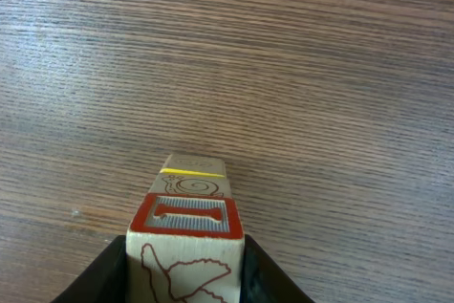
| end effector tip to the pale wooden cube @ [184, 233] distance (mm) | 17 |
